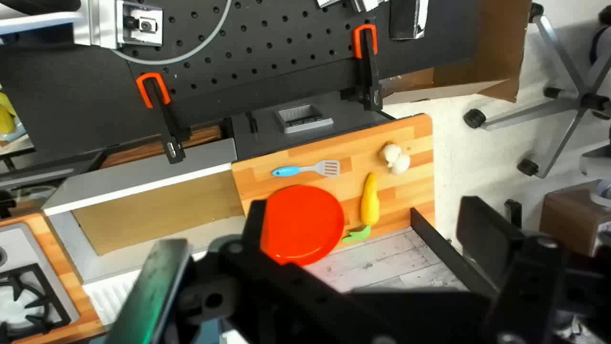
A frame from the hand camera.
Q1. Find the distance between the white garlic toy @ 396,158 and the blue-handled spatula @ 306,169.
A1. About 7.4 inches.

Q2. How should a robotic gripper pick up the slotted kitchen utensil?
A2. Grasp it across its narrow handle.

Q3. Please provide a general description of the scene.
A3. A toy kitchen set is positioned beside a black perforated work surface to which orange-tipped clamps are attached. Several play kitchen items rest on a wooden countertop, and parts of a robotic gripper appear in the foreground. A cardboard box and the wheeled base of a chair are visible on the pale floor beyond.

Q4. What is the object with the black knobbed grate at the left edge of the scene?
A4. A toy stove burner.

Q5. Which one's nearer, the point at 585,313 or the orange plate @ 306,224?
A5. The point at 585,313, it seems.

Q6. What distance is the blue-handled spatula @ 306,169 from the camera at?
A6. Estimated at 26.4 inches.

